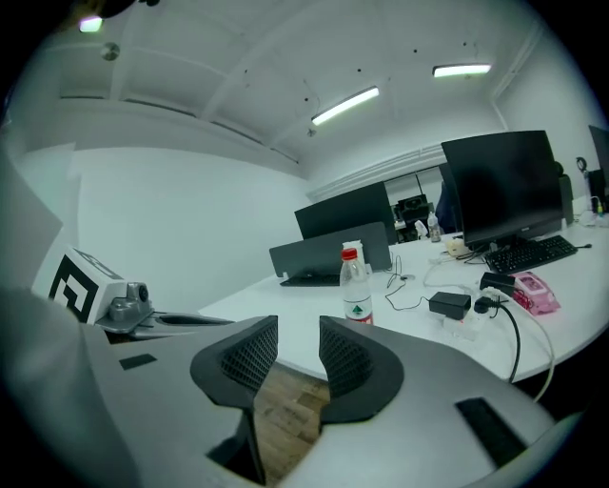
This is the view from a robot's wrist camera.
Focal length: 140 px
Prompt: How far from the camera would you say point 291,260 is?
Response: Around 96.8 centimetres.

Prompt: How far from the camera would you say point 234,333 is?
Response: Around 7.2 centimetres.

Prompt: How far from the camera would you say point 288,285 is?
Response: Around 86.6 centimetres.

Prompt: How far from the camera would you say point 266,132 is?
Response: Around 250.8 centimetres.

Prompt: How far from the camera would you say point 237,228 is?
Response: Around 176.3 centimetres.

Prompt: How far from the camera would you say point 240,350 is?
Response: Around 6.4 centimetres.

